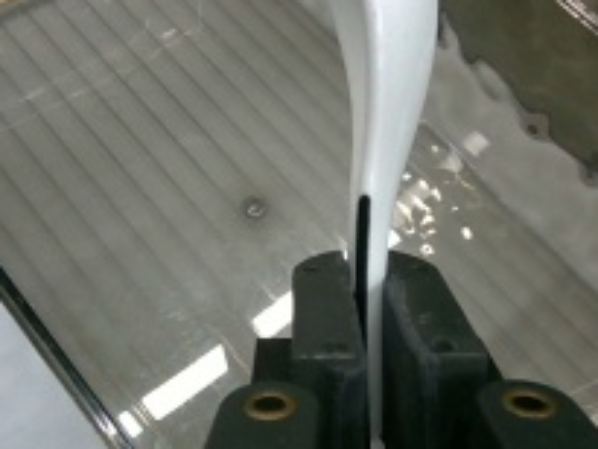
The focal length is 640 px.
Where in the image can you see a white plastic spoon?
[389, 42]

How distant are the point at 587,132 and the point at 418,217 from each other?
60mm

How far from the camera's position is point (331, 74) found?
240 millimetres

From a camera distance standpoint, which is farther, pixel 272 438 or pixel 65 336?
pixel 65 336

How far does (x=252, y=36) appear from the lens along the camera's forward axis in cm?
24.5

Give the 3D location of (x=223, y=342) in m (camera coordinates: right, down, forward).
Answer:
(-0.023, 0.035, 0.188)

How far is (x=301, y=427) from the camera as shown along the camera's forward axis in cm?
6.5

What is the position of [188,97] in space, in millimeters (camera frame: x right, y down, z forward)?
(-39, -45, 229)

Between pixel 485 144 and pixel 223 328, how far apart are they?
0.11 metres

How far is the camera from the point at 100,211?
0.20 metres

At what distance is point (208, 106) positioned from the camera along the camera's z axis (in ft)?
0.75

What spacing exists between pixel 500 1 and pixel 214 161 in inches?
4.02

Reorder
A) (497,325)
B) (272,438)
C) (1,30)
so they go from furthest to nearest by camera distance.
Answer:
(1,30) > (497,325) > (272,438)

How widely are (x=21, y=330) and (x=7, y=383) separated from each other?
0.61 inches

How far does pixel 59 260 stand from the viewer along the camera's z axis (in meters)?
0.19

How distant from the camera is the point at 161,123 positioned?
0.728ft

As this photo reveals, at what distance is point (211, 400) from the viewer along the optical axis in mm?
180

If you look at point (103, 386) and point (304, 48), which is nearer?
point (103, 386)
